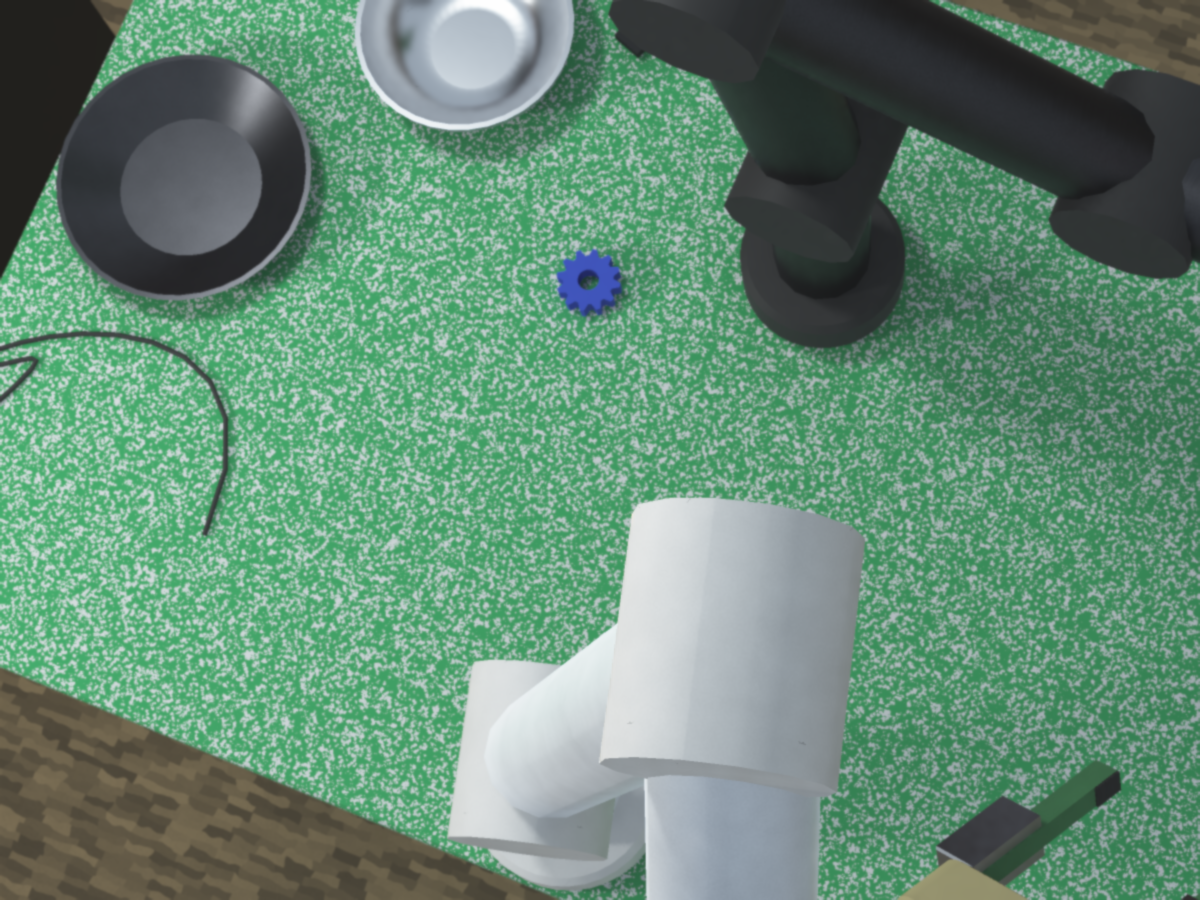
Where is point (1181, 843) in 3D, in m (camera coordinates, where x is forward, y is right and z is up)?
(1.383, 0.309, -0.209)

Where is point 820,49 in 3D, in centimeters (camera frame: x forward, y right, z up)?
(112.6, 9.5, 17.3)

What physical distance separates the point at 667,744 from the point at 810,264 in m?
0.587

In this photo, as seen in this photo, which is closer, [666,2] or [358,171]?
[666,2]

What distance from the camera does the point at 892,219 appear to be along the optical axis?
57.01 inches

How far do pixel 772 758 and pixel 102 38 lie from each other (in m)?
1.624

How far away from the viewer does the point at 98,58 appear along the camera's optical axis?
7.591ft

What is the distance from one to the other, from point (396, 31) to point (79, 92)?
2.782ft

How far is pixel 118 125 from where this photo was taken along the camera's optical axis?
5.026ft

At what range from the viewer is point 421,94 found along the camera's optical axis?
1.521 metres

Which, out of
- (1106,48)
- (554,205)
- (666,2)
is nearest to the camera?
(666,2)

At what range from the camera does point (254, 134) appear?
1527 millimetres

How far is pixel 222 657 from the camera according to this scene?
1460 millimetres

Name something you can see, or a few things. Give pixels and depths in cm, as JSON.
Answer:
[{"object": "bowl", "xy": [463, 57], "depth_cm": 152.9}]

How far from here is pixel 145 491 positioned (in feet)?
4.882

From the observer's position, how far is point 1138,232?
1.212 meters

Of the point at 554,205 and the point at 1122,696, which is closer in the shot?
the point at 1122,696

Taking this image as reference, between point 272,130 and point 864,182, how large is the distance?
0.405m
